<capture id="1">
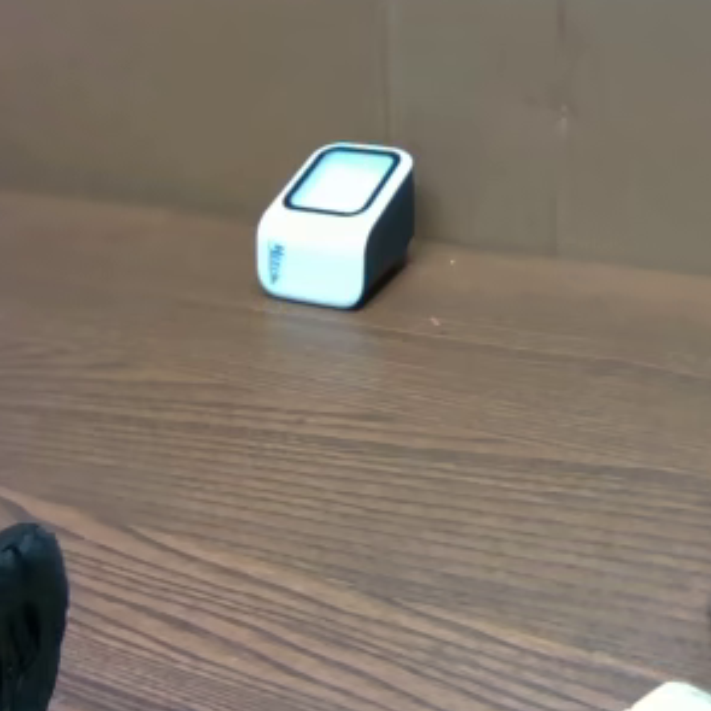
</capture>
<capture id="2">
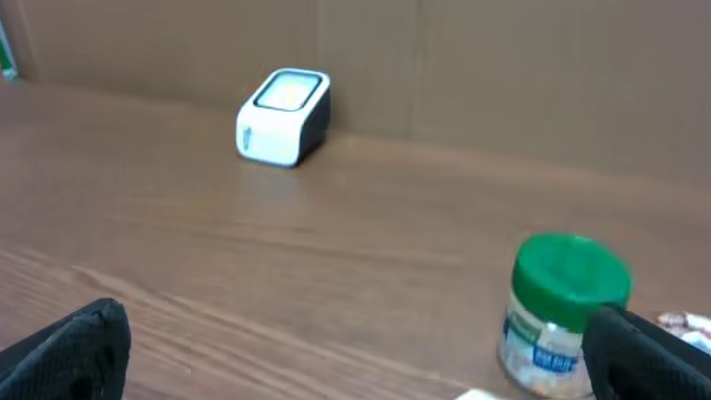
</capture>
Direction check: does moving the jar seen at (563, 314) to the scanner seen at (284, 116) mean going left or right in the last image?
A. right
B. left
B
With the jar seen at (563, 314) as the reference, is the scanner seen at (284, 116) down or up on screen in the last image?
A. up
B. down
A
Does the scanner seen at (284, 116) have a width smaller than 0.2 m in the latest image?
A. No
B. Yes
B
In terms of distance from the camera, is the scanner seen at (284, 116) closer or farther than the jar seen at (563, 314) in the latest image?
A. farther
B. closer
A
